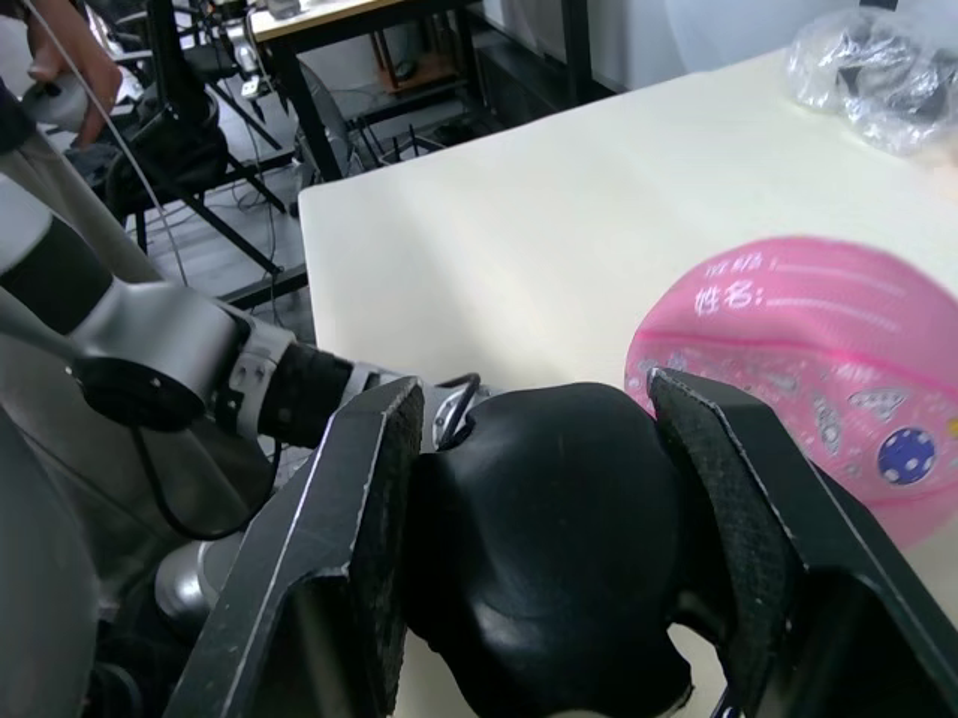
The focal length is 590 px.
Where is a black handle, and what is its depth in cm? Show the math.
Position in the image: (547, 525)
Opposite edges: (406, 550), (720, 550)
Span in the image = 720 - 406 = 314 px
Physical span ≈ 4.1 cm
Depth = focal length * physical span / span in the image = 590 * 4.1 / 314 = 7.7 cm
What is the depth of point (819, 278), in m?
0.266
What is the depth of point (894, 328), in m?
0.250
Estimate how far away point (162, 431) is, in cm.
33.1
